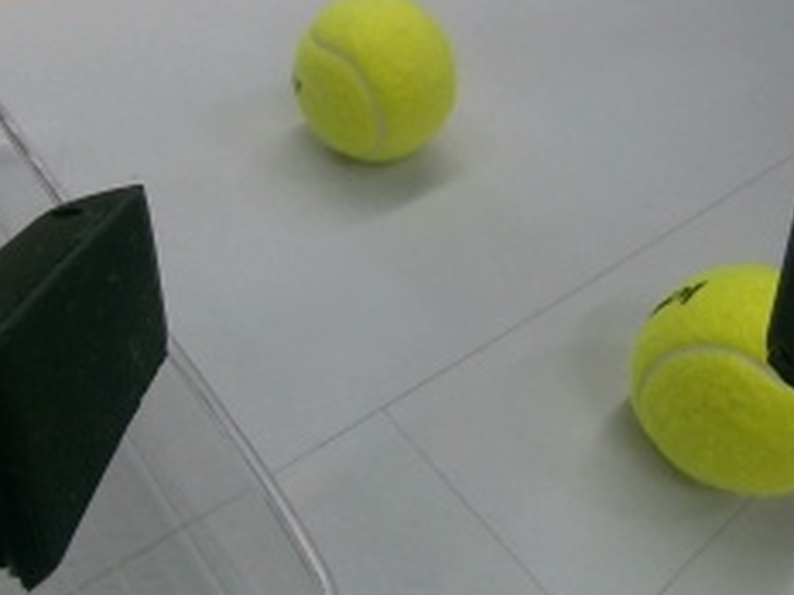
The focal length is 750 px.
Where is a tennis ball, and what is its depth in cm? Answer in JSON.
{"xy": [737, 429], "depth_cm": 19.1}
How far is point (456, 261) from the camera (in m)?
0.282
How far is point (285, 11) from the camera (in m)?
0.398
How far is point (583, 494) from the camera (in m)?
0.222
